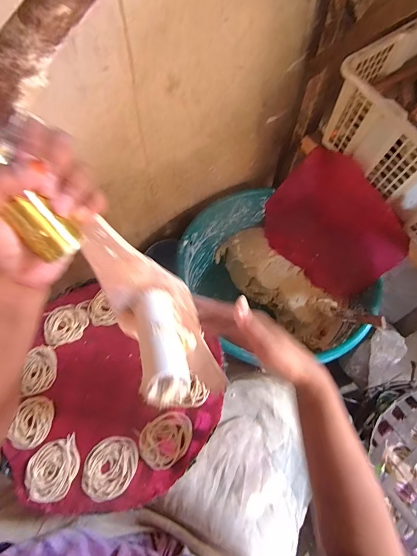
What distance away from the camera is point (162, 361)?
0.742ft

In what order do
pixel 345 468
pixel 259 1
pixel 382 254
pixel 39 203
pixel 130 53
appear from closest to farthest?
pixel 39 203, pixel 345 468, pixel 130 53, pixel 259 1, pixel 382 254

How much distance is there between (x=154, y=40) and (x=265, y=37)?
217 mm

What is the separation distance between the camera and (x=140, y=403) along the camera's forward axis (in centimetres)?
49.2

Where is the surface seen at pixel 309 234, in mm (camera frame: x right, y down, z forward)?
(247, -107, 802)

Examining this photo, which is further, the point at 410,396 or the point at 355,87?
the point at 410,396

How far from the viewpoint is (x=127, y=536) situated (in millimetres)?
456

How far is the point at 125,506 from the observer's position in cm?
42.5

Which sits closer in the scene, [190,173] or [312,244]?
[190,173]

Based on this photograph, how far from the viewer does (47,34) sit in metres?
0.113

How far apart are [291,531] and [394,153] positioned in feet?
2.168

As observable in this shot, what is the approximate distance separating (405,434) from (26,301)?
67.6 cm

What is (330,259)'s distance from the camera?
0.791 meters

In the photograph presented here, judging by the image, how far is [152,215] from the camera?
2.469ft

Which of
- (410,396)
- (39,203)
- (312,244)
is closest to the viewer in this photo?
(39,203)

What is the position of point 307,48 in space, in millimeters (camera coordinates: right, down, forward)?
(190, -441, 645)

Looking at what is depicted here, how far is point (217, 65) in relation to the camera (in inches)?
22.52

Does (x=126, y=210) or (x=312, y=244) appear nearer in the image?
(x=126, y=210)

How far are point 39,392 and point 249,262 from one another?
54.0cm

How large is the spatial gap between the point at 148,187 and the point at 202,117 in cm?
17.3

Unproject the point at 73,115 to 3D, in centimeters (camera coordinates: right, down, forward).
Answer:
(-19.8, -23.8, 48.5)

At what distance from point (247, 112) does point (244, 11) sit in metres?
0.180

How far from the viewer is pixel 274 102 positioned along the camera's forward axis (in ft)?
2.333
